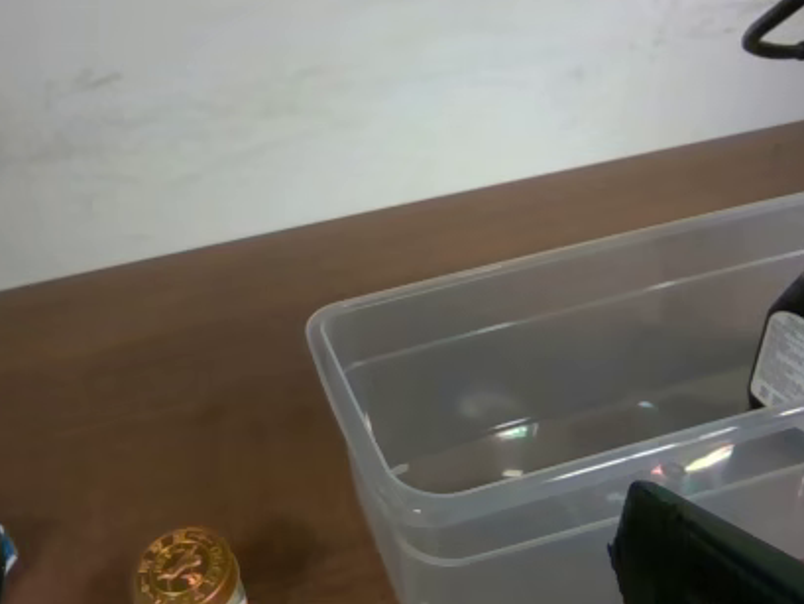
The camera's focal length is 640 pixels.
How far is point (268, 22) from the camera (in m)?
0.554
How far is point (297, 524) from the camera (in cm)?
31.6
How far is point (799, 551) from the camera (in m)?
0.257
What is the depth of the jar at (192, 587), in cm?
23.7
